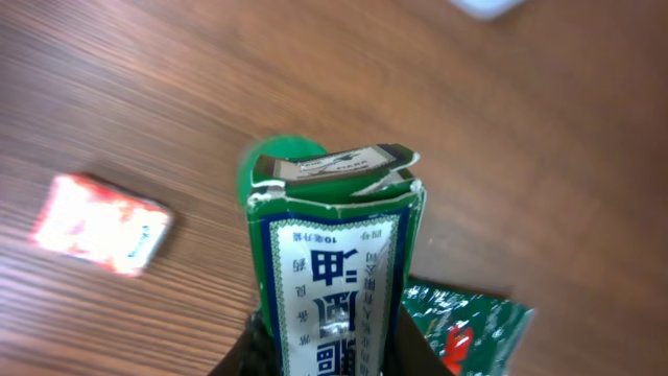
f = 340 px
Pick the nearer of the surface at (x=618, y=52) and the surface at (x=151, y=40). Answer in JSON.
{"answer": "surface at (x=151, y=40)"}
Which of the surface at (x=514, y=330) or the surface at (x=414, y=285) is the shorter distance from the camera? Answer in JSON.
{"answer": "surface at (x=414, y=285)"}
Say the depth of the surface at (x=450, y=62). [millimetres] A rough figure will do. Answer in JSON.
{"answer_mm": 329}
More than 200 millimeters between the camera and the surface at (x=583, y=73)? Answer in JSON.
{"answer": true}
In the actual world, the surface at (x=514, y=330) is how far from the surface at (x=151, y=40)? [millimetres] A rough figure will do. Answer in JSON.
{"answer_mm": 475}
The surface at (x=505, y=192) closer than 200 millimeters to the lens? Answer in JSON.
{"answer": false}
